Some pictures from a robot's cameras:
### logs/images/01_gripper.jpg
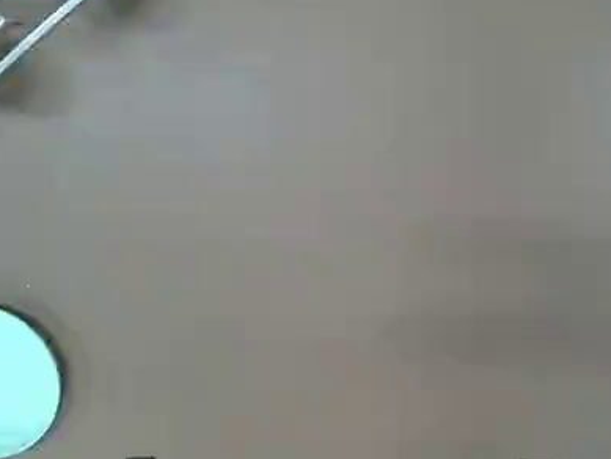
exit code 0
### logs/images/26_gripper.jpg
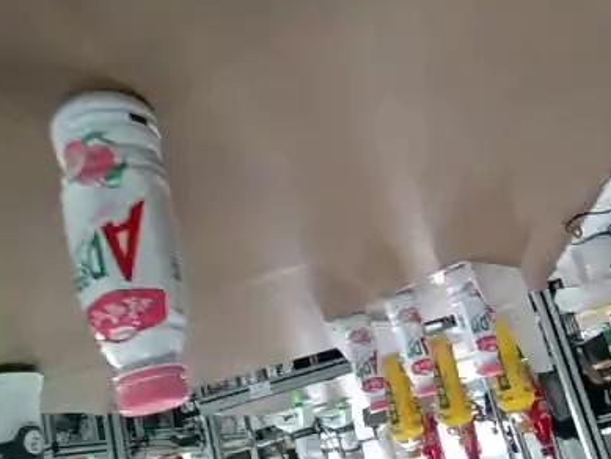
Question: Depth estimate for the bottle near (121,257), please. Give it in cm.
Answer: roughly 36.9 centimeters

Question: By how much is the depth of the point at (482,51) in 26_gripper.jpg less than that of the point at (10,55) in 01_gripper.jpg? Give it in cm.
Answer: 21.5 centimeters

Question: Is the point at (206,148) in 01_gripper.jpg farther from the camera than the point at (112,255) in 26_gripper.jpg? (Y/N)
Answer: Y

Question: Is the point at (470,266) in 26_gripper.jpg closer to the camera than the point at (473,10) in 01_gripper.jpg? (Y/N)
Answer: N

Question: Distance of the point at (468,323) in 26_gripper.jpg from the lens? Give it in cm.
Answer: roughly 104.0 centimeters

